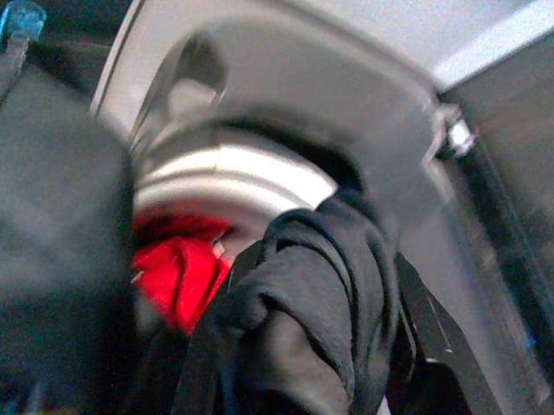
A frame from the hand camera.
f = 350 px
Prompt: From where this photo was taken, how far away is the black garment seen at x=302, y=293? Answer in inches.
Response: 2.3

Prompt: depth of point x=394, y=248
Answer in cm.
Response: 7.3

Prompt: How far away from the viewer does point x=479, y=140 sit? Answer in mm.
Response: 333

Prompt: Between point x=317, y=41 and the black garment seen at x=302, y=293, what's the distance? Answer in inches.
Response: 9.8

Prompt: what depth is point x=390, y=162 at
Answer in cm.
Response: 33.8

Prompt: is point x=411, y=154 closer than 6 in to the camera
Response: No.

